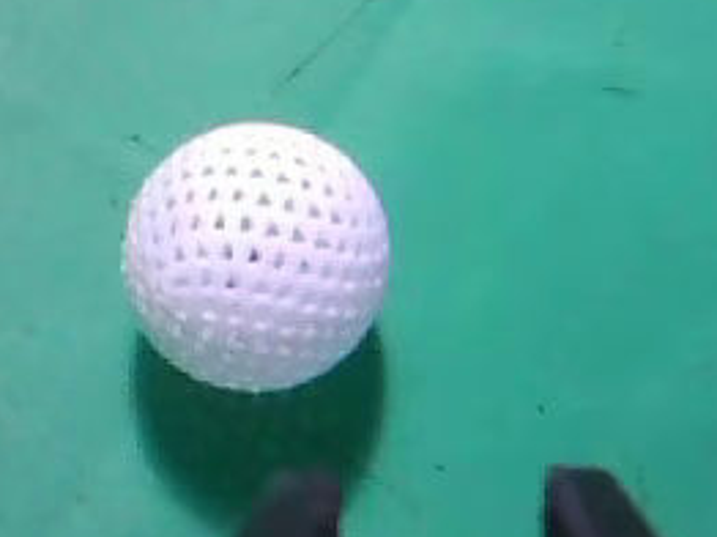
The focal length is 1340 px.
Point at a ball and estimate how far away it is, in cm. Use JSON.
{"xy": [258, 231], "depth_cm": 18.5}
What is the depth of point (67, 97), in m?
0.229
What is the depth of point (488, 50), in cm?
24.5
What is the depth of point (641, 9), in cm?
25.3
